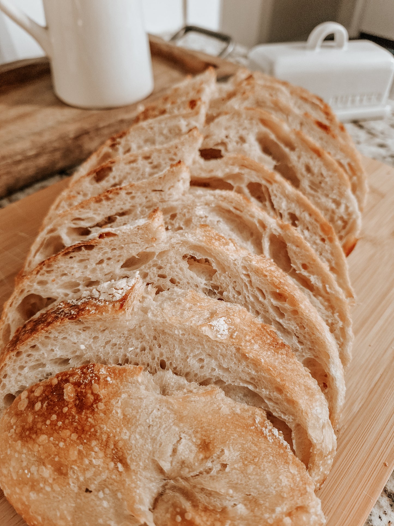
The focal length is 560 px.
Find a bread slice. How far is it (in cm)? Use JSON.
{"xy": [225, 222], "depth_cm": 25.7}
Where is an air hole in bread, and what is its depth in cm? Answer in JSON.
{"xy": [279, 159], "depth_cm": 30.7}
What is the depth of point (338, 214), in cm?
29.3
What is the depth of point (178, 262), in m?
0.23
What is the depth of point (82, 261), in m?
0.24
